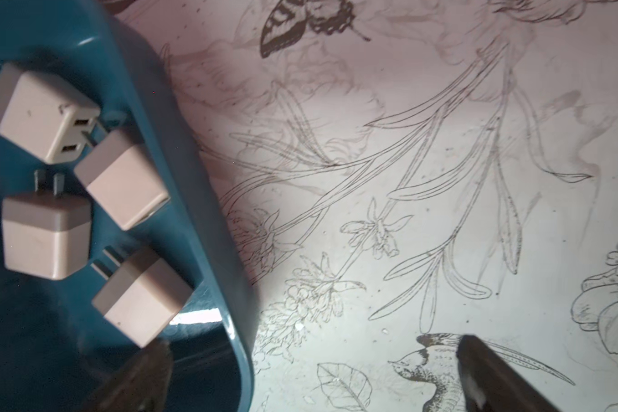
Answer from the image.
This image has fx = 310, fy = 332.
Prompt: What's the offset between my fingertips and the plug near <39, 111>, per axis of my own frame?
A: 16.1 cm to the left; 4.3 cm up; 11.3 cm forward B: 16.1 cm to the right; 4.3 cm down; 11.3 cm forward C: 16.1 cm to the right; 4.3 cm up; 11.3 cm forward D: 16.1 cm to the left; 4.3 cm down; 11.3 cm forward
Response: A

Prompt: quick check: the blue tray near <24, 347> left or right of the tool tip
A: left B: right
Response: A

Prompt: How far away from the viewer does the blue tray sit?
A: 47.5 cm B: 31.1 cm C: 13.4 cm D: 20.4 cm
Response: D

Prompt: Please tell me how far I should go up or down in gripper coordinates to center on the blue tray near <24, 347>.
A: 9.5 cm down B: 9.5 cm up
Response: A

